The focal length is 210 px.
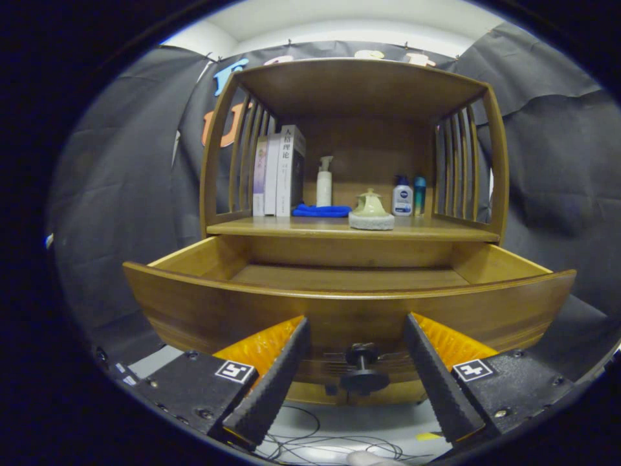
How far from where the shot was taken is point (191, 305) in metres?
0.16

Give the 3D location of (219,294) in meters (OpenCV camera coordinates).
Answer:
(-0.076, 0.055, 0.150)

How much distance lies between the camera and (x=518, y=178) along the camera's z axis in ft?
1.60

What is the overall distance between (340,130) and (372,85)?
0.24m

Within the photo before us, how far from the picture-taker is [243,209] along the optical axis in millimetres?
503

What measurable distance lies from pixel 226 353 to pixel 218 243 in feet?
1.00

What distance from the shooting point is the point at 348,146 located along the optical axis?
1.972 ft

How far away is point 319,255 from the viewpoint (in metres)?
0.47

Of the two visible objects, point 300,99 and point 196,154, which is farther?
point 196,154

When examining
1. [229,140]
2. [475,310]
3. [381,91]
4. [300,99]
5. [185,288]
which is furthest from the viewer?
[229,140]

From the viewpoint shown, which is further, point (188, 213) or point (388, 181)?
point (188, 213)

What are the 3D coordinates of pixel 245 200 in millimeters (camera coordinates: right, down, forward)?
(-169, -92, 510)

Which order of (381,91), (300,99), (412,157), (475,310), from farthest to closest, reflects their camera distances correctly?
1. (412,157)
2. (300,99)
3. (381,91)
4. (475,310)

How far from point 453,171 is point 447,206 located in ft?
0.38

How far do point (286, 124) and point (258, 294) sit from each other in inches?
26.39

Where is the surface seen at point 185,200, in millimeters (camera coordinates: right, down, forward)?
(-694, -195, 969)

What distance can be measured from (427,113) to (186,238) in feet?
4.06

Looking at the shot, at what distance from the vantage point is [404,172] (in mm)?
583

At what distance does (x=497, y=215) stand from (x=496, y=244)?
64 millimetres

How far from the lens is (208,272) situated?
32.5 centimetres

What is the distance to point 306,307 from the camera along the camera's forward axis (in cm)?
13.7

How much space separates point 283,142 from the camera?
483mm

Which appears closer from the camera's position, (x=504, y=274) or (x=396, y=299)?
(x=396, y=299)
